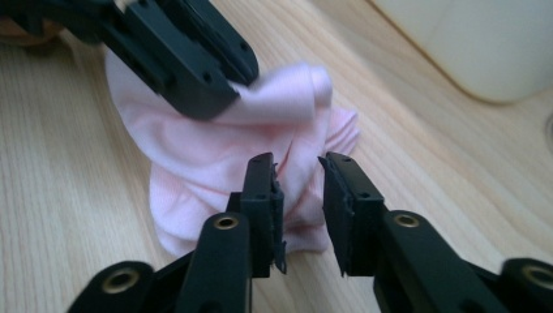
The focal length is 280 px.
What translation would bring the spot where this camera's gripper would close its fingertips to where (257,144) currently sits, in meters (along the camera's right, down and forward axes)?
(-0.016, -0.011, -0.006)

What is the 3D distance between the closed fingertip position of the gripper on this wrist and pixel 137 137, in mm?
67

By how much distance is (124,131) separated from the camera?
140 millimetres

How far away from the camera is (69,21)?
7.8cm

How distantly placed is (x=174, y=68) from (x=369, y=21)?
163 millimetres

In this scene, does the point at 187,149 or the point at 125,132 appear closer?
the point at 187,149

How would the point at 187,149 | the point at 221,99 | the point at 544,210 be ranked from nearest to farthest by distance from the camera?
the point at 221,99, the point at 187,149, the point at 544,210

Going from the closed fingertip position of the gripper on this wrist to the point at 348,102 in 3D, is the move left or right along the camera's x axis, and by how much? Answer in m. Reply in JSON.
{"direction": "right", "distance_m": 0.032}

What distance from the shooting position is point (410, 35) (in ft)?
0.603

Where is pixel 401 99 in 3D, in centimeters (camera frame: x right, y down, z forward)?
(7.2, -3.3, 16.3)

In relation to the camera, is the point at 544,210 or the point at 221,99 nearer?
the point at 221,99

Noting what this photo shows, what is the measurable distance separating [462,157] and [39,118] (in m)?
0.215

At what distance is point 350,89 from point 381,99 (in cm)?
1.9

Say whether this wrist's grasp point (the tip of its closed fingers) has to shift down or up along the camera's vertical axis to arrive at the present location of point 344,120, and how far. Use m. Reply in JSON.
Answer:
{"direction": "up", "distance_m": 0.024}

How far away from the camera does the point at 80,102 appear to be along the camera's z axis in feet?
0.482

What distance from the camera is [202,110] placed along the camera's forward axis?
0.093 metres

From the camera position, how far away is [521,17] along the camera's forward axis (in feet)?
0.410

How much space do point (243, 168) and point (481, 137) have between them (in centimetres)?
13.4

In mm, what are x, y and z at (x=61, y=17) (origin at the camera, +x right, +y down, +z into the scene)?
(-59, -38, 78)

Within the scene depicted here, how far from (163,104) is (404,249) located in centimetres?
10.3

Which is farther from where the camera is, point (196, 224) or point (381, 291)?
point (196, 224)

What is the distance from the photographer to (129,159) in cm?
13.2

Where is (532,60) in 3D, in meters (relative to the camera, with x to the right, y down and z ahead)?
(0.121, -0.045, 0.133)

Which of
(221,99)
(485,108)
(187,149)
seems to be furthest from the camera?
(485,108)

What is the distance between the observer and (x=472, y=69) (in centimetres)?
15.6

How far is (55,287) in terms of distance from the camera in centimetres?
10.4

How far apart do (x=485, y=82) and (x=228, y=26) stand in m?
0.142
